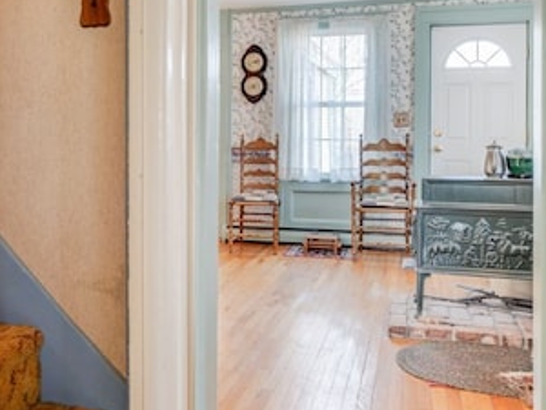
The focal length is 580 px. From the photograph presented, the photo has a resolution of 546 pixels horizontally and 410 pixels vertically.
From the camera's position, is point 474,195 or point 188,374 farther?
point 474,195

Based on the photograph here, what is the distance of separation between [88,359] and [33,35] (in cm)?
74

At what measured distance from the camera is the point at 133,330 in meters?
1.16

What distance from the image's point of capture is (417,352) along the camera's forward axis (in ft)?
9.78

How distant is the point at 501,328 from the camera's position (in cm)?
339

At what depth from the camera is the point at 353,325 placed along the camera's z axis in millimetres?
3472

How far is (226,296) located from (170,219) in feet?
9.85

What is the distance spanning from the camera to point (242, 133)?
645 centimetres

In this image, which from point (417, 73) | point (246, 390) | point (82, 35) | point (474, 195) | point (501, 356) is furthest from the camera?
point (417, 73)

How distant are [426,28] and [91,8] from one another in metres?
5.26

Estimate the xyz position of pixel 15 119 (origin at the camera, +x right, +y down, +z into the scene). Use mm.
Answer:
(-589, -196, 1270)

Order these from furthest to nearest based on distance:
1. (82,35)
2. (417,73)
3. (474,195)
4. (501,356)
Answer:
(417,73)
(474,195)
(501,356)
(82,35)

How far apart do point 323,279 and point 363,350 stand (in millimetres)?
1676

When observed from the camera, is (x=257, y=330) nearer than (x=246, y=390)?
No

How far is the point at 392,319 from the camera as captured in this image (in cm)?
357

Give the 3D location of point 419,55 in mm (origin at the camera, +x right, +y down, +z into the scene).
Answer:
(1471, -1518, 5927)

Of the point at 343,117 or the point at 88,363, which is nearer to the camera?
the point at 88,363

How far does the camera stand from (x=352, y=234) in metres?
5.98

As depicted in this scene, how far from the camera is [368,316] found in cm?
367

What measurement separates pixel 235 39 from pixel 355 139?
5.72ft

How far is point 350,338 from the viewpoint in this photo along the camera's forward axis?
10.6ft

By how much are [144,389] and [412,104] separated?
17.5 feet

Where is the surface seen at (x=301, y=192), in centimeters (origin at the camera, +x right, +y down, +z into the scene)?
(29, -14, 632)
